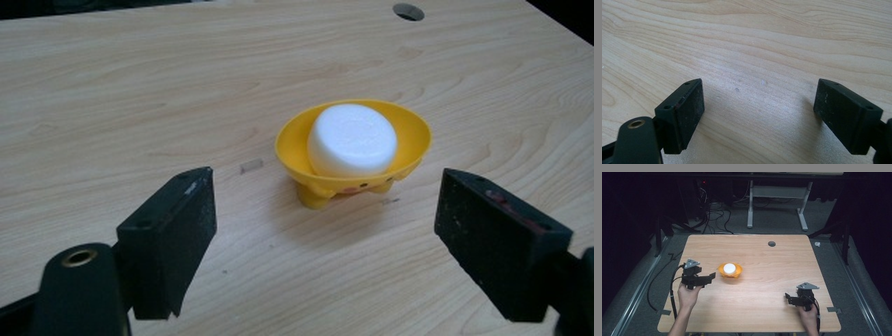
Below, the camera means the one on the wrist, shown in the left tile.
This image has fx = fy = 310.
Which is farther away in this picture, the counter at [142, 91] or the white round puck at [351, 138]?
The counter.
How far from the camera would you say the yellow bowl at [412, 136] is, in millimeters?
248 millimeters.
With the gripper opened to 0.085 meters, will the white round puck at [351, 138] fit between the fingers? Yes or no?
Yes.
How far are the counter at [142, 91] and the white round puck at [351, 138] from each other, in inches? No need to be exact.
9 inches.
